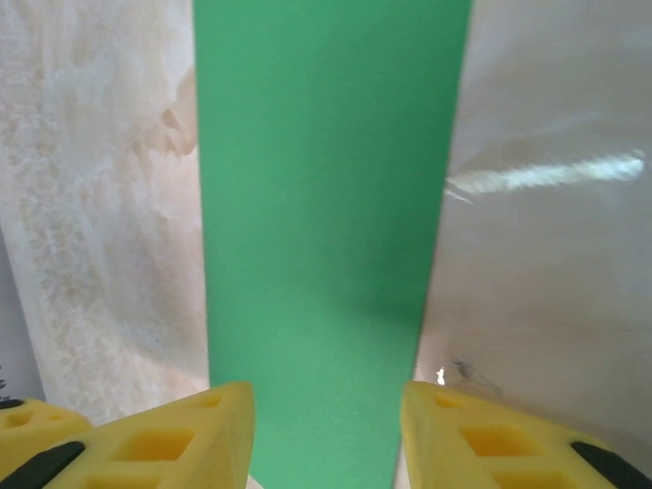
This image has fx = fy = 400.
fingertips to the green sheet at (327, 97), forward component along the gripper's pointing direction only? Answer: 41 mm forward.
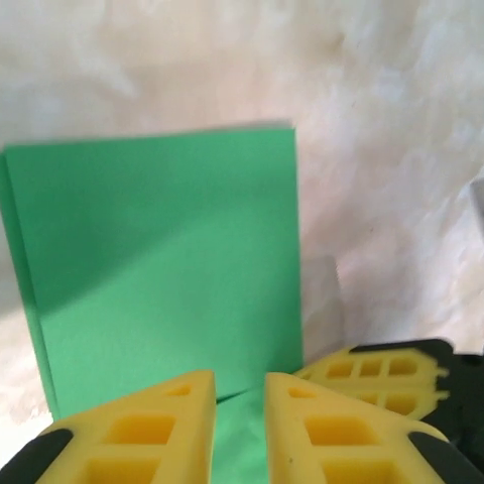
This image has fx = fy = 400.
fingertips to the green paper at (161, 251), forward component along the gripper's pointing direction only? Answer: 43 mm forward.
